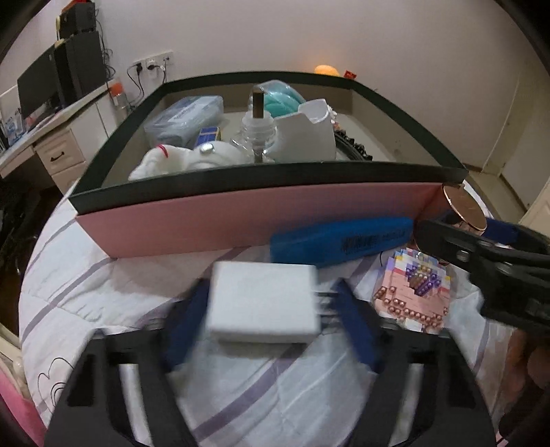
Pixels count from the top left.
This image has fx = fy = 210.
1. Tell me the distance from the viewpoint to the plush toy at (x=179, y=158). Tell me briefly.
About 4.3 inches.
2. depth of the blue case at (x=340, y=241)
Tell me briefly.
Around 4.6 inches.
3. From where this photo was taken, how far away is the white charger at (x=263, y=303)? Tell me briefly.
3.6 inches.
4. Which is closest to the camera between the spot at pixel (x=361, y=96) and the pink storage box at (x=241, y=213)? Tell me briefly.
the pink storage box at (x=241, y=213)
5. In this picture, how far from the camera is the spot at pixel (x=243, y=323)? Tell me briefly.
3.3 inches or so.
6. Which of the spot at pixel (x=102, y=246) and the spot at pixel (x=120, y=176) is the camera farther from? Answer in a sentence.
The spot at pixel (x=120, y=176) sits farther back.
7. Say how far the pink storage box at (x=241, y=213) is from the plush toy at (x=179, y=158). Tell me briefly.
About 1.9 inches apart.
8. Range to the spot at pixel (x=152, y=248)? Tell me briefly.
Somewhere near 4.7 inches.
